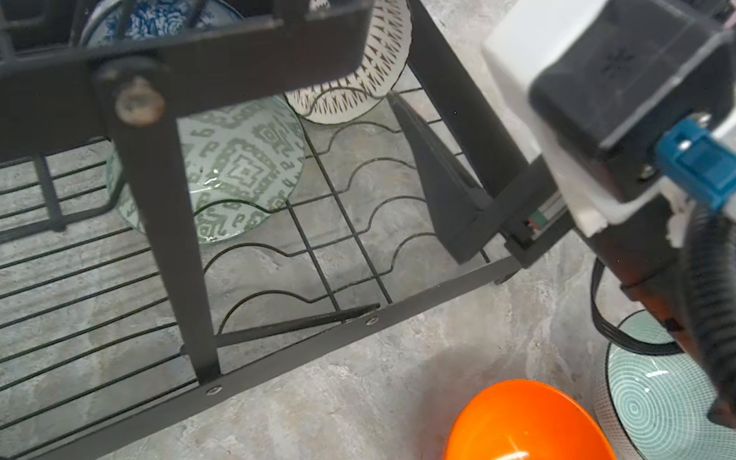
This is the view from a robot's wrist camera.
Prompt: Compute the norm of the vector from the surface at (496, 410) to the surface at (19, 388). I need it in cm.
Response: Looks like 28.7 cm.

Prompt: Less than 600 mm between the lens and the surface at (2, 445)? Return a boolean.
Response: true

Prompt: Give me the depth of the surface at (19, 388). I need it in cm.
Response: 26.8 cm.

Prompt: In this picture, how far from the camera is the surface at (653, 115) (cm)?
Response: 10.5 cm.

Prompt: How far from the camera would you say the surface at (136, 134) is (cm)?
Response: 9.0 cm.

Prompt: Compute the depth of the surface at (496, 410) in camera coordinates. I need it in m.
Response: Close to 0.279 m.

